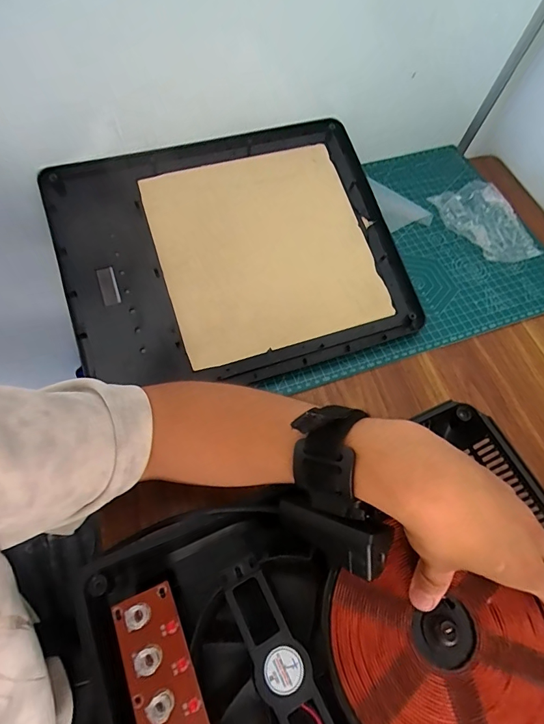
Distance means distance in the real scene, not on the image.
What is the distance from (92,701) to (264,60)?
0.640 m

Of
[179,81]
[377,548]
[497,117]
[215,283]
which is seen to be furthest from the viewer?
[497,117]

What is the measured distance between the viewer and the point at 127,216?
43.7 cm

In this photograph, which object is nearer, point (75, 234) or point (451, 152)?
point (75, 234)

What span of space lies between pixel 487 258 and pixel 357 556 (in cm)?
41.2

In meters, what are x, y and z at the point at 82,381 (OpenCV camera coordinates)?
(-0.143, 0.015, 0.303)

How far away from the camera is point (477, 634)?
27.1cm

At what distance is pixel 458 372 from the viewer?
42.3cm

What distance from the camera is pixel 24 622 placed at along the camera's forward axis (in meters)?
0.267

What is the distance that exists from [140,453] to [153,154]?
348 millimetres

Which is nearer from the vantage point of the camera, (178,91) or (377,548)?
(377,548)

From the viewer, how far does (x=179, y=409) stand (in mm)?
282

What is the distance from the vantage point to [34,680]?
282mm

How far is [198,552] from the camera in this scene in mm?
310

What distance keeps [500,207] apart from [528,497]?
351 mm

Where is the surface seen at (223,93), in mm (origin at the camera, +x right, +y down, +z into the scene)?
(-48, -264, 394)

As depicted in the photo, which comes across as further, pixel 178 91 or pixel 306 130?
pixel 306 130

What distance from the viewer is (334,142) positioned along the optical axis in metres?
0.485

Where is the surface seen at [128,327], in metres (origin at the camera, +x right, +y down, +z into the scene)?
(-0.145, -0.035, 0.406)

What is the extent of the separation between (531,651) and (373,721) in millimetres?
115

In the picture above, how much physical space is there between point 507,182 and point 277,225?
0.383m

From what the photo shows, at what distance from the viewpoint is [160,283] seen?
1.385ft

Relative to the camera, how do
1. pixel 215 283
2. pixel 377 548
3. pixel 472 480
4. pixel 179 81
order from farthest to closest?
pixel 215 283 → pixel 179 81 → pixel 377 548 → pixel 472 480
